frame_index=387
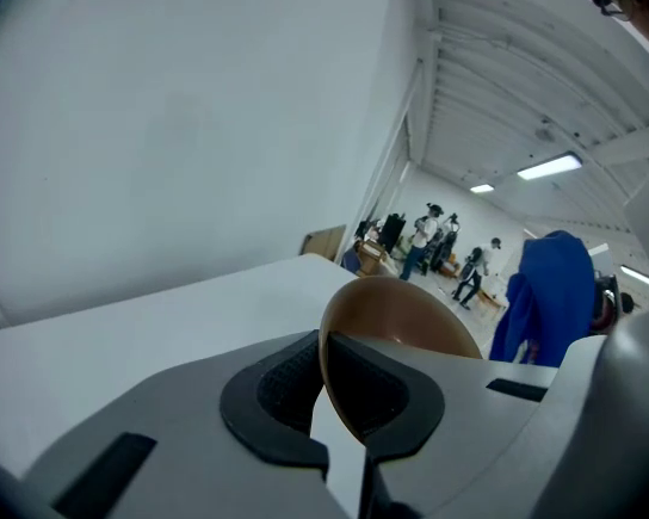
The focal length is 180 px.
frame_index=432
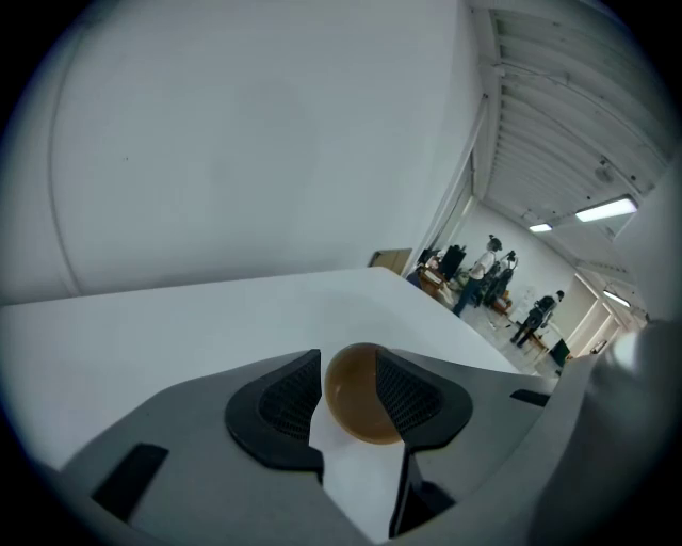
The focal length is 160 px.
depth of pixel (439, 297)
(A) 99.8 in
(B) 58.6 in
A

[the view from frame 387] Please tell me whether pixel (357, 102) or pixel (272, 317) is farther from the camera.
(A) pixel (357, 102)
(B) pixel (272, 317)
A

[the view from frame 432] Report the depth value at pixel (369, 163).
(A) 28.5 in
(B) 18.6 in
B

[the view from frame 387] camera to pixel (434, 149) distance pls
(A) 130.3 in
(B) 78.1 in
A

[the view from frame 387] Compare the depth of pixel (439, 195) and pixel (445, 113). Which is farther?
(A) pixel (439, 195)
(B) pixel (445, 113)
A

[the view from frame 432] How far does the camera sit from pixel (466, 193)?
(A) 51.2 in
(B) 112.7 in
B

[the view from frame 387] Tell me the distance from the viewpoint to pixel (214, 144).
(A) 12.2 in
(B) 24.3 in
A

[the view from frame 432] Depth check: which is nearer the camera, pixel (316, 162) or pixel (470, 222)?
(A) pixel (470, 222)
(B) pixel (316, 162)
B

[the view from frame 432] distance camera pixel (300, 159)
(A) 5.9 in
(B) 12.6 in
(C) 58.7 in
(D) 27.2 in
B

